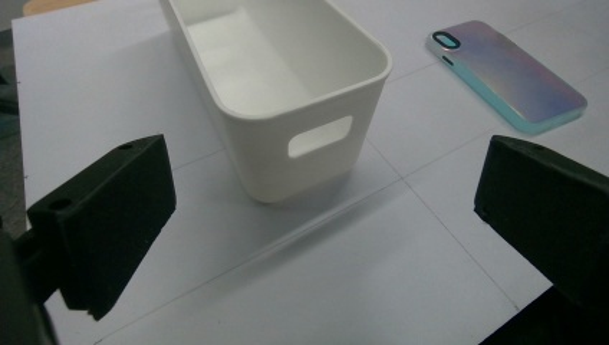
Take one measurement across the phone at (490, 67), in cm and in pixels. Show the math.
True size ≈ 14.7 cm
Endpoints: (442, 30), (564, 123)
Size in the image = √((564 − 442)² + (123 − 30)²) = 153 px
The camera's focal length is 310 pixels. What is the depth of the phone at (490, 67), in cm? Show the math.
Distance from the camera = focal length × true size ÷ size in the image = 310 × 14.7 ÷ 153 = 29.8 cm
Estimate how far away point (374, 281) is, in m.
0.194
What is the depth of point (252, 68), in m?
0.307
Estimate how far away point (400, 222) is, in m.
0.217
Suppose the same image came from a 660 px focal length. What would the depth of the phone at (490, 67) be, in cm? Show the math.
Distance from the camera = focal length × true size ÷ size in the image = 660 × 14.7 ÷ 153 = 63.4 cm
